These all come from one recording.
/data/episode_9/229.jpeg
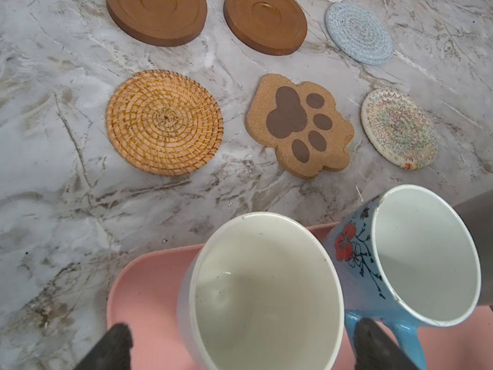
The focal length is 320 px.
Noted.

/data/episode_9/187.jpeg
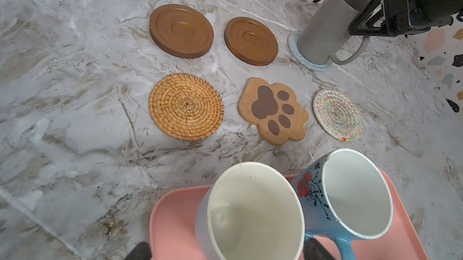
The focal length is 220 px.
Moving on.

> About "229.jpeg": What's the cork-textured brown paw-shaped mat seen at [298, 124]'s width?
Somewhere near 0.124 m.
